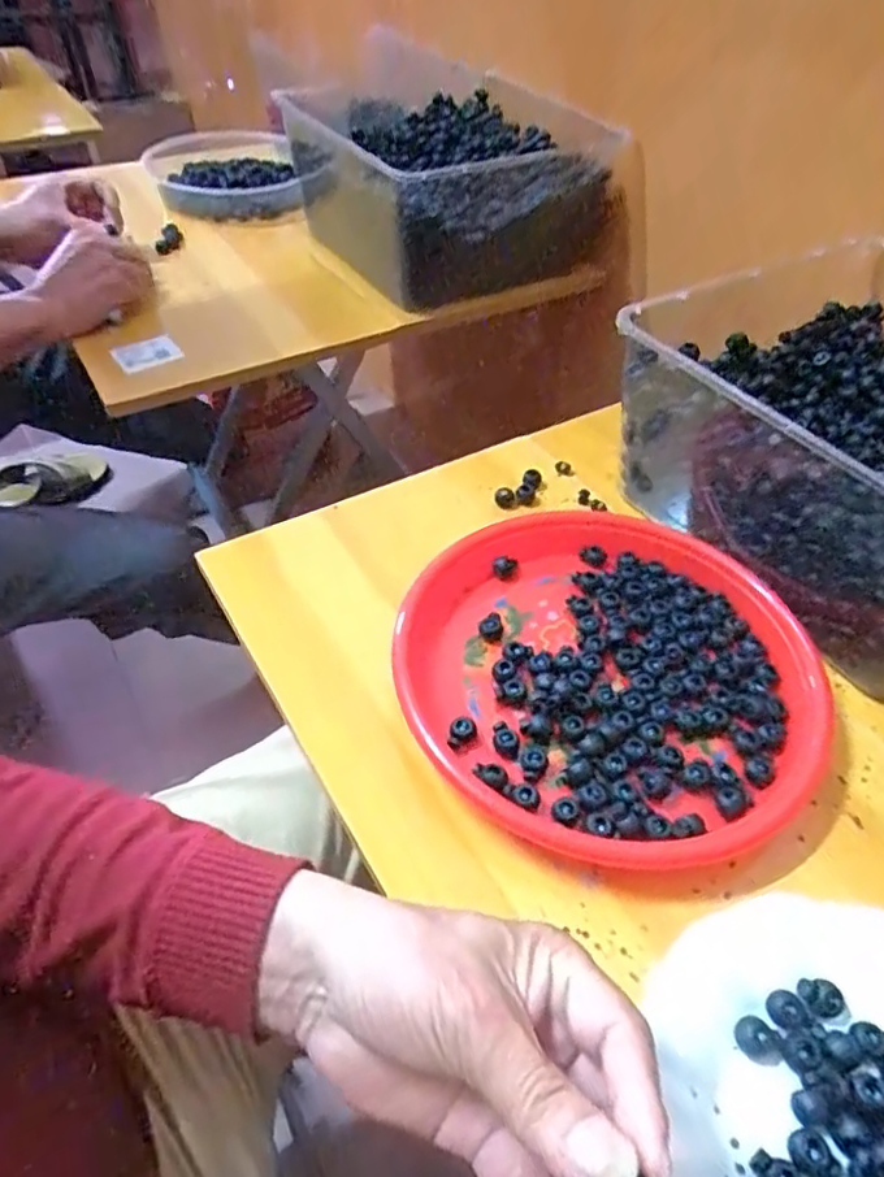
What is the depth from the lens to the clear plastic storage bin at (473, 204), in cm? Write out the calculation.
Opposite edges: (293, 165), (641, 165)
Physical size across the view ~ 43.9 cm
Apparent size = 641 - 293 = 348 px
Focal length ~ 720 px
Distance from the camera = focal length * physical size / apparent size = 720 * 43.9 / 348 = 90.8 cm
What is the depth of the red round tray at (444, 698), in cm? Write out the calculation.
Opposite edges: (393, 684), (830, 684)
Physical size across the view ~ 27.0 cm
Apparent size = 830 - 393 = 437 px
Distance from the camera = focal length * physical size / apparent size = 720 * 27.0 / 437 = 44.5 cm
